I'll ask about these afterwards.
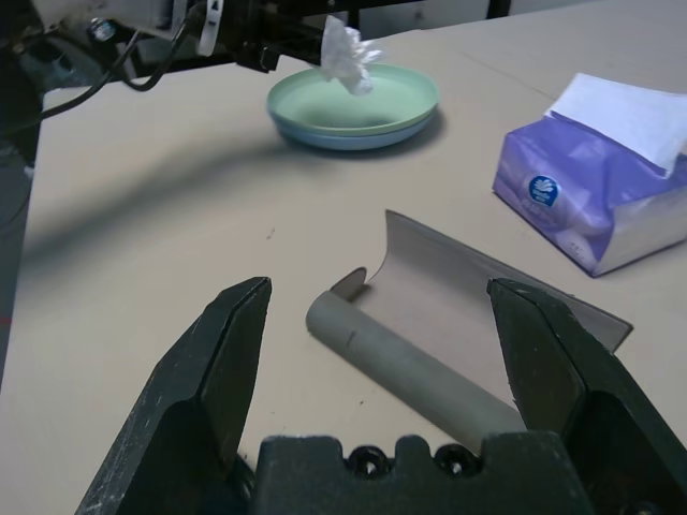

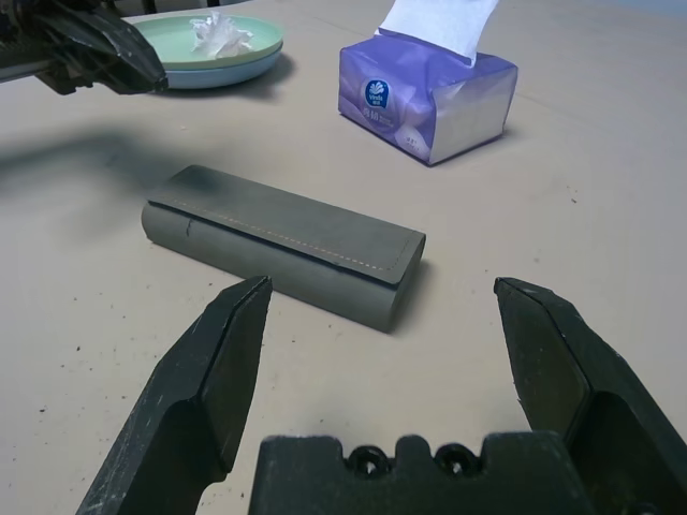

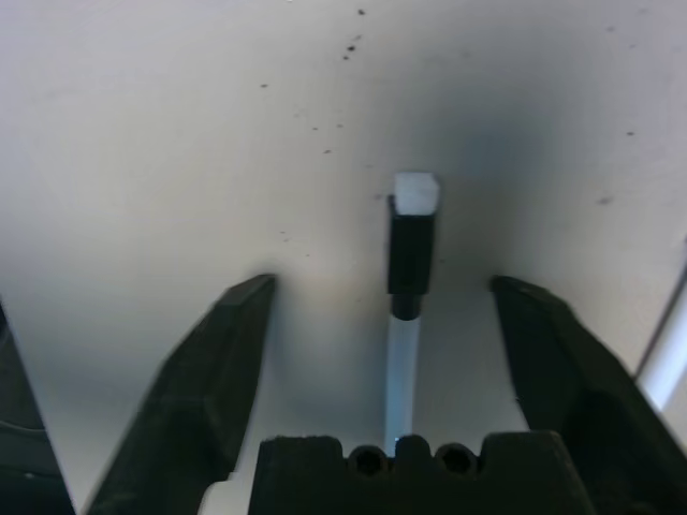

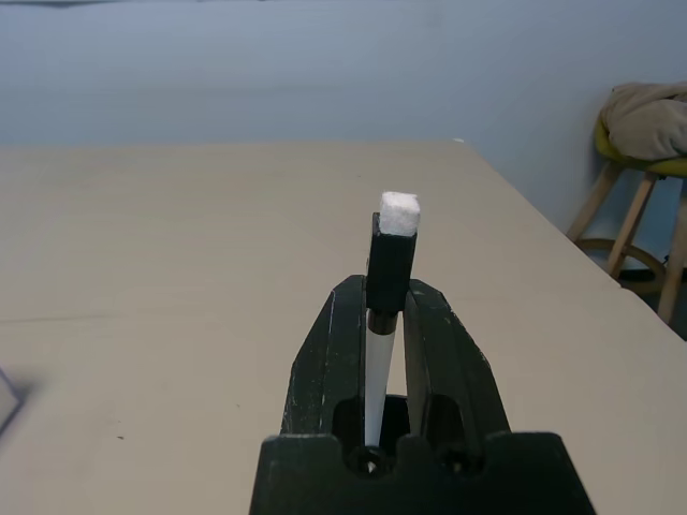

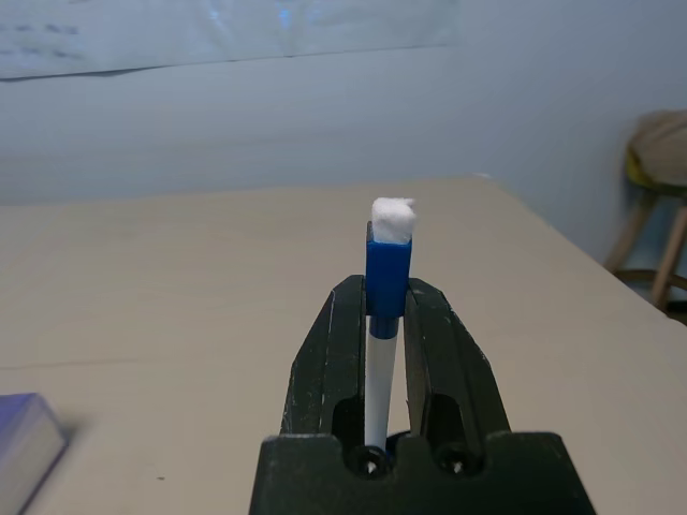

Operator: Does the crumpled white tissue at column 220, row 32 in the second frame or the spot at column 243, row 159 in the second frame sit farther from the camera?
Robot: the crumpled white tissue at column 220, row 32 in the second frame
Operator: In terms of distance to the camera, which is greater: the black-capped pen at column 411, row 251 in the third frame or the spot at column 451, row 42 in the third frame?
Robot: the black-capped pen at column 411, row 251 in the third frame
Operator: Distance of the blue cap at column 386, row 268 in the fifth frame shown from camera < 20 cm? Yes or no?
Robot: yes
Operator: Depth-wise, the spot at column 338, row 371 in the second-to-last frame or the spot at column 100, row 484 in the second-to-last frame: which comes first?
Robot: the spot at column 338, row 371 in the second-to-last frame
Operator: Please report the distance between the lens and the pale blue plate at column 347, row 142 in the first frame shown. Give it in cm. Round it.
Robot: 41 cm
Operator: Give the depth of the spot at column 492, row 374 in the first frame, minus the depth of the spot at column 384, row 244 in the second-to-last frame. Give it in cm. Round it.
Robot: 13 cm
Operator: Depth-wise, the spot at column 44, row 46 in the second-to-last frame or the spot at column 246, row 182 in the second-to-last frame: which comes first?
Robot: the spot at column 246, row 182 in the second-to-last frame
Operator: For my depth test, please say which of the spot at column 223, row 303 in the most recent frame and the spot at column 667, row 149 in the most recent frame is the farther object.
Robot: the spot at column 667, row 149 in the most recent frame
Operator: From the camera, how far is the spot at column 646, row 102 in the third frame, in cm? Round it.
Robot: 10 cm
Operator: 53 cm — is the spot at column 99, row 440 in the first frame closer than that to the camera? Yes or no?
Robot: yes
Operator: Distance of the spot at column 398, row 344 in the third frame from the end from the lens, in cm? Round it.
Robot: 13 cm
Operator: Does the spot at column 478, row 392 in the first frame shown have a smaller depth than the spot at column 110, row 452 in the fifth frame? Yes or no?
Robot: yes
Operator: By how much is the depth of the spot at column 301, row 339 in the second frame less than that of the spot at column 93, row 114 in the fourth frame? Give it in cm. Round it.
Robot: 110 cm
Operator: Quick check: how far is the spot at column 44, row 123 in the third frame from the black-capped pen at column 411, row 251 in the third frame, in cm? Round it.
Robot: 10 cm
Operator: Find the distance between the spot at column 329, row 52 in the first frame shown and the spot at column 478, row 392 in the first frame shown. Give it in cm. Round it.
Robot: 27 cm
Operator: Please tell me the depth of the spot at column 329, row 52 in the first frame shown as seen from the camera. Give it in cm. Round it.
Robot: 33 cm
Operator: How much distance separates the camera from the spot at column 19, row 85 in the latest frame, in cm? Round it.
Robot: 127 cm
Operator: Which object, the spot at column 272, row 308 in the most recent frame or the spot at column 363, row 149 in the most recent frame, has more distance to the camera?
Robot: the spot at column 363, row 149 in the most recent frame
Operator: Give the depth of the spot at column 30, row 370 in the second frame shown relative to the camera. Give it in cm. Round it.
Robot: 18 cm
